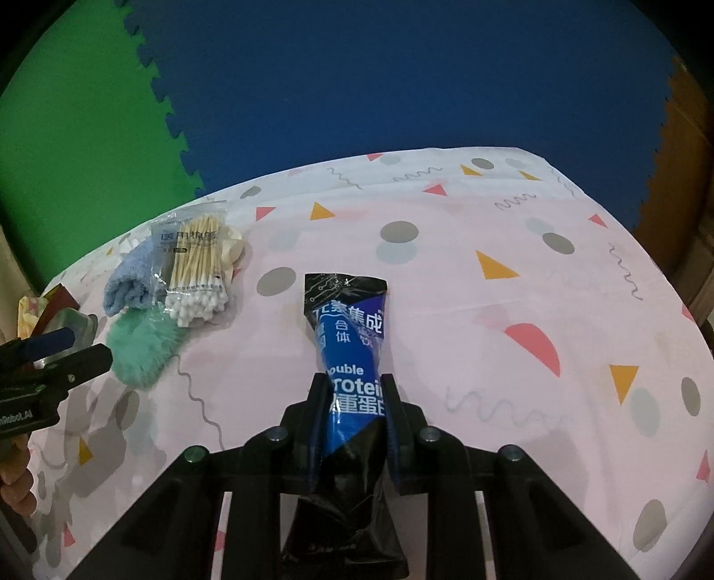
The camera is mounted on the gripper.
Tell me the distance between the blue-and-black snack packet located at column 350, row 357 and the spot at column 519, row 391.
0.086 m
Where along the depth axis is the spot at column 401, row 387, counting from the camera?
0.129 m
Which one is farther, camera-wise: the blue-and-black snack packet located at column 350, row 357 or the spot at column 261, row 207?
the spot at column 261, row 207
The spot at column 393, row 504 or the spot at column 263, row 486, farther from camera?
the spot at column 393, row 504
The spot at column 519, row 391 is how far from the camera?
0.113 m
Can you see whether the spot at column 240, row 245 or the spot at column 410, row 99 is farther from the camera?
the spot at column 410, row 99
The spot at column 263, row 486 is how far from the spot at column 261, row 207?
0.298 m
